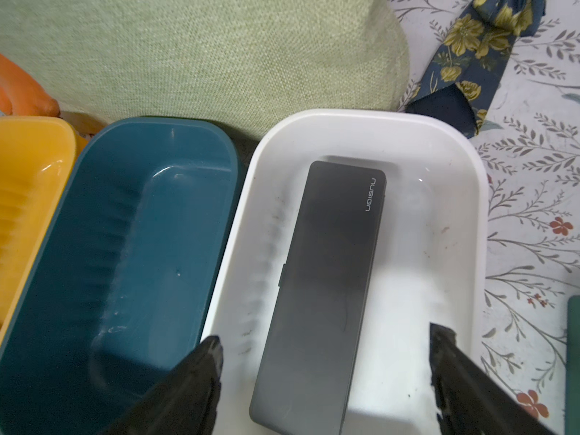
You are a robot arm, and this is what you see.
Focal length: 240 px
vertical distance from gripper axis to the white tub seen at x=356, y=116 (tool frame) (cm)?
6.7 centimeters up
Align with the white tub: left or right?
right
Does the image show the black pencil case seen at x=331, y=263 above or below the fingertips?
above
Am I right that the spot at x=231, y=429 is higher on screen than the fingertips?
no
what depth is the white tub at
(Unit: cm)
approx. 17.9 centimeters
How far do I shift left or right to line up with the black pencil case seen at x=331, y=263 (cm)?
0.4 centimeters to the right
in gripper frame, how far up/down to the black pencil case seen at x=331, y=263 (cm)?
3.3 centimeters down
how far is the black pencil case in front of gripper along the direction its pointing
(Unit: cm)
approx. 9.5 centimeters
